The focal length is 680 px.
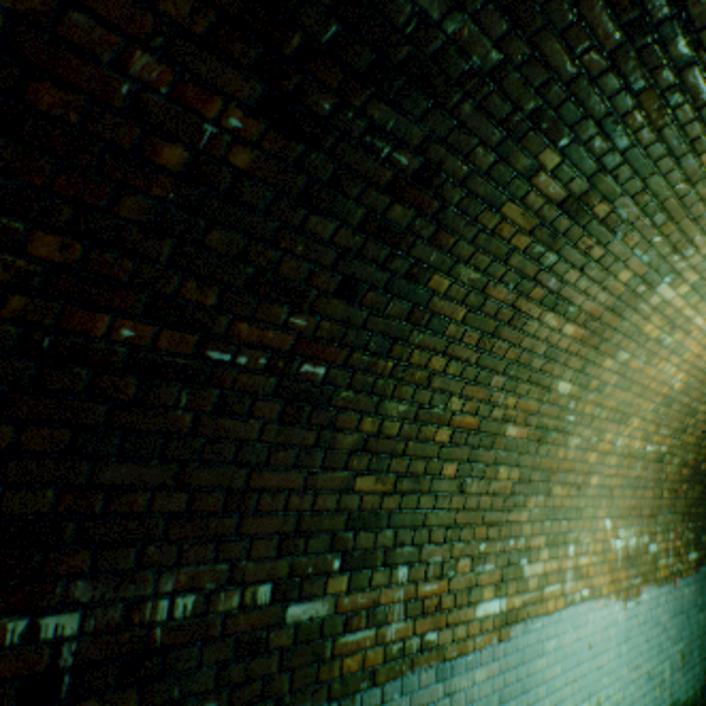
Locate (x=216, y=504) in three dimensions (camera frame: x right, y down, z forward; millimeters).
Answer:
(-480, 569, 2701)

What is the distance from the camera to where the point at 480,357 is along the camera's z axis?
3658 mm

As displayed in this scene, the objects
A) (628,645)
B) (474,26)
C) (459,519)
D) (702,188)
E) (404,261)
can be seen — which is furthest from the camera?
(628,645)

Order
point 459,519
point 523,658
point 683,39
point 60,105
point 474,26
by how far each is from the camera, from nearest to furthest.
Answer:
1. point 60,105
2. point 474,26
3. point 683,39
4. point 459,519
5. point 523,658

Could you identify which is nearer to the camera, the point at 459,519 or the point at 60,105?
the point at 60,105

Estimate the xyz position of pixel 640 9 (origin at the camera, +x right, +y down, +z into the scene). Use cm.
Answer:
(101, -120, 223)

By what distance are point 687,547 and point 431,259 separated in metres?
6.55

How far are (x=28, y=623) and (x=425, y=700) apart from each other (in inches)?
87.1

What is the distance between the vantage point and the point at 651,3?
2204 mm

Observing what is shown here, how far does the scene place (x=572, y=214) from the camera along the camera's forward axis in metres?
3.24

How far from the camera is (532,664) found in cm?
455

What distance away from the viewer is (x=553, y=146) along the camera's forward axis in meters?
2.79

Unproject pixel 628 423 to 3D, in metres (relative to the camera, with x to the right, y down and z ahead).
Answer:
(2.40, 0.61, 5.57)

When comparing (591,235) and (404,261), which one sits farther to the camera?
(591,235)

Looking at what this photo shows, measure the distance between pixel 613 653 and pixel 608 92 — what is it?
16.2 feet

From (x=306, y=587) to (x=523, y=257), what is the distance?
1.85 metres

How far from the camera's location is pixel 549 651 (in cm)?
475

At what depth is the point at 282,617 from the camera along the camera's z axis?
2953 mm

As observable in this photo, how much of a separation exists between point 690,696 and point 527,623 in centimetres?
426

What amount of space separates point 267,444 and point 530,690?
2962mm

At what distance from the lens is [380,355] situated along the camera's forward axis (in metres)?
3.13

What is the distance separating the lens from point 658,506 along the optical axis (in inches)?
267

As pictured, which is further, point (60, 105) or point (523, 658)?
point (523, 658)
